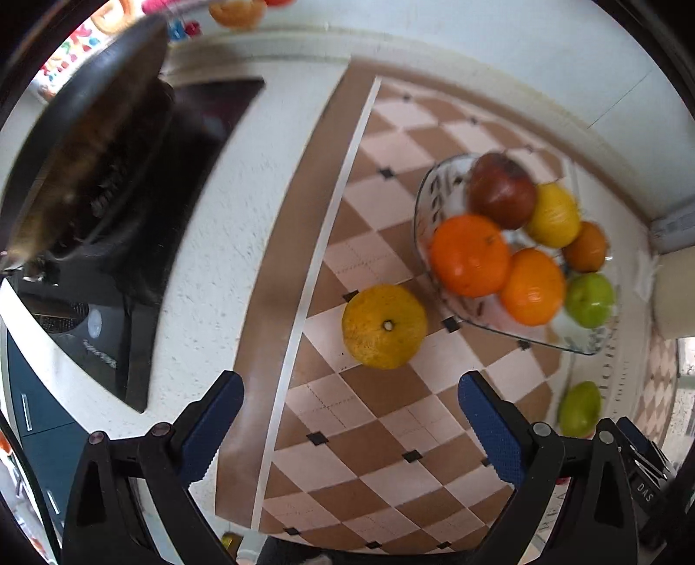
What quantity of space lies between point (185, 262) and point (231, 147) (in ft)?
0.42

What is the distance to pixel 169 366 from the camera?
199mm

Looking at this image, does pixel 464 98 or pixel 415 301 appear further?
pixel 464 98

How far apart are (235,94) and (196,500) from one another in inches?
18.24

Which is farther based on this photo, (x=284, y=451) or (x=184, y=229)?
(x=184, y=229)

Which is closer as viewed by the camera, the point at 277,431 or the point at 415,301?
the point at 415,301

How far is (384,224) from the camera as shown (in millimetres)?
219

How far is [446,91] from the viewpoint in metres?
0.24

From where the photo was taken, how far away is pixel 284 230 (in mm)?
216

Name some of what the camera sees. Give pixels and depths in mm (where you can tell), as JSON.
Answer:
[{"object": "loose yellow citrus", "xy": [384, 325], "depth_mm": 151}, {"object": "dark stove", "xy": [195, 137], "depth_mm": 224}, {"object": "red apple", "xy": [501, 189], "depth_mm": 161}, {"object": "glass plate", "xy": [437, 184]}, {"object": "checked tablecloth", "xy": [391, 456], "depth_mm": 196}, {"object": "green apple", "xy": [589, 300]}]

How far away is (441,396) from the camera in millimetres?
204

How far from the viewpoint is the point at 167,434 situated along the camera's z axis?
2.37 inches

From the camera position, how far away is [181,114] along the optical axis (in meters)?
0.23

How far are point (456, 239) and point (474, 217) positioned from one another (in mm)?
26

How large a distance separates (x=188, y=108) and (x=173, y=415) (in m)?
0.35

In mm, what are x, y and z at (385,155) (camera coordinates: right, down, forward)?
(34, -133, 228)

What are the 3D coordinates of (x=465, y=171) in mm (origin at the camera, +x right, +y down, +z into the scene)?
(106, -113, 208)

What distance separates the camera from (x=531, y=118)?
0.790ft
